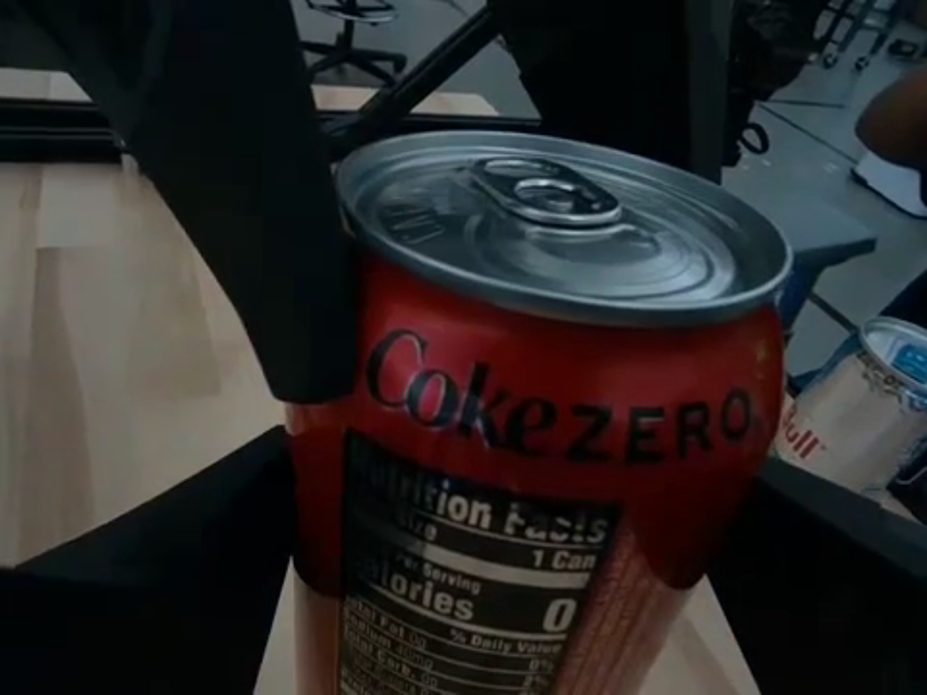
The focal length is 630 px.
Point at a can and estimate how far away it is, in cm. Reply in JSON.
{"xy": [528, 466], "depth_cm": 6.5}
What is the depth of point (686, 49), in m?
0.107
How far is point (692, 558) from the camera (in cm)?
7.9
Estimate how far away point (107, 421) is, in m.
0.318
